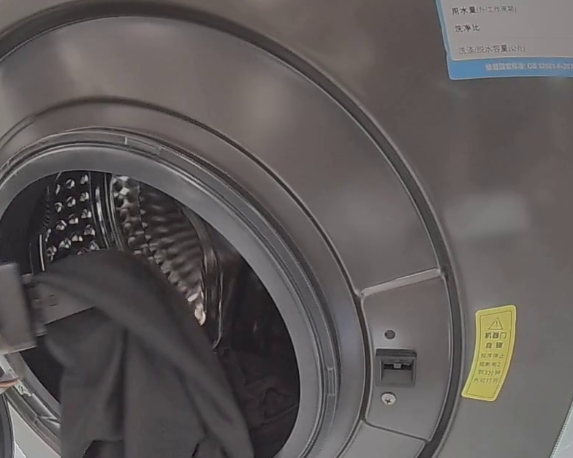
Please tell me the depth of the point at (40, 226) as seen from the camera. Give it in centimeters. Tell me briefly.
30.3 centimetres, roughly.
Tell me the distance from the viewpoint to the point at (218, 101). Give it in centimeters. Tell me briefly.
Close to 17.7 centimetres.
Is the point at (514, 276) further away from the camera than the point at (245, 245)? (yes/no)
No
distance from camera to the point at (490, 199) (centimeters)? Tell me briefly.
15.7 centimetres.
